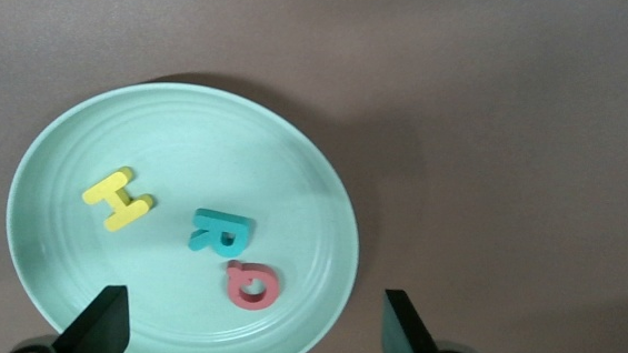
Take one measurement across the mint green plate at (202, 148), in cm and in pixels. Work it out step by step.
Real size ≈ 19.5 cm
Edge pixels: (36, 138), (330, 327)
Size in the image = sqrt((330 - 36)^2 + (327 - 138)^2) = 350 px
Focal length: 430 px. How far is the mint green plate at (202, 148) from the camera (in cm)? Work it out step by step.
Distance = focal length * real size / size in the image = 430 * 19.5 / 350 = 24.0 cm
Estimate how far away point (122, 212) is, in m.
0.254
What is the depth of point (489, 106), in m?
0.241
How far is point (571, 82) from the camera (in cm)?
23.6
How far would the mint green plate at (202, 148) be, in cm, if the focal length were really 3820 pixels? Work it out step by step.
Distance = focal length * real size / size in the image = 3820 * 19.5 / 350 = 212.8 cm
